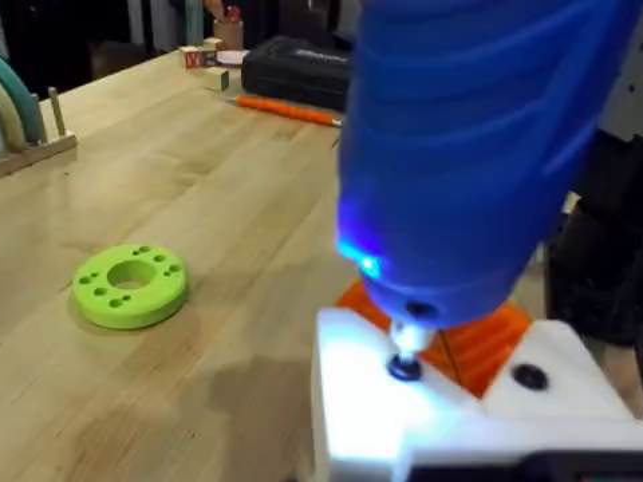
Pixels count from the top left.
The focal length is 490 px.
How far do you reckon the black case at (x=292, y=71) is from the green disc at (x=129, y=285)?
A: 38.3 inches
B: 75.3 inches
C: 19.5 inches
C: 19.5 inches
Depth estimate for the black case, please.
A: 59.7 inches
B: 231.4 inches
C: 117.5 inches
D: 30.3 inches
D: 30.3 inches
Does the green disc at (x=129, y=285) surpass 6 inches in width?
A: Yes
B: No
B: No
